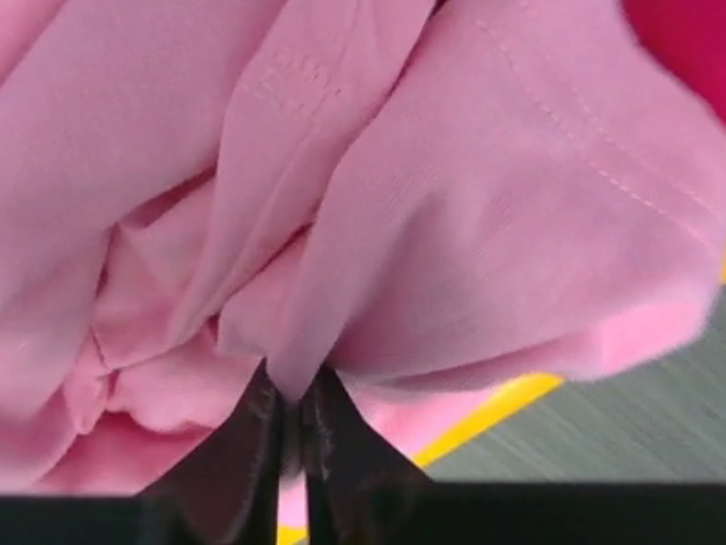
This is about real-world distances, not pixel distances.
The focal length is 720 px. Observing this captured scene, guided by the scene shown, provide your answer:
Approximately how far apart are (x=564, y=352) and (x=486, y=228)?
33 millimetres

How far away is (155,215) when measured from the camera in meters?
0.139

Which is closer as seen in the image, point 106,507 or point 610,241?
point 106,507

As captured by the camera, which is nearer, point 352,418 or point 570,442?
point 352,418

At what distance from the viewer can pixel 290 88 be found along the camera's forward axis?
12.1 cm

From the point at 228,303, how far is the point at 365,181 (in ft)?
0.129

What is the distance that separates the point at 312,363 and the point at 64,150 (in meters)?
0.059

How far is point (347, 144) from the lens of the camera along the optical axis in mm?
126

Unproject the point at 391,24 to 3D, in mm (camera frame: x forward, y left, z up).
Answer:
(121, -5, 41)

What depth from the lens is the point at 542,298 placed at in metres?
0.134

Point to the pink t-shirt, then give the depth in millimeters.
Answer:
(93,214), 131 millimeters

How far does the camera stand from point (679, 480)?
0.280 m

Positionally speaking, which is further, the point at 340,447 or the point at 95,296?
the point at 95,296

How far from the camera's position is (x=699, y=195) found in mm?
138

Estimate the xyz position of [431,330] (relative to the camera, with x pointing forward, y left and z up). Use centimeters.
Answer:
(13.7, -1.3, -1.1)

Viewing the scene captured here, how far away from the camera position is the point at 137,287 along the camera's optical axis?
0.483ft

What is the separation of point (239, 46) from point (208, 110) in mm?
12

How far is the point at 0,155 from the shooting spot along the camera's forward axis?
0.123 m
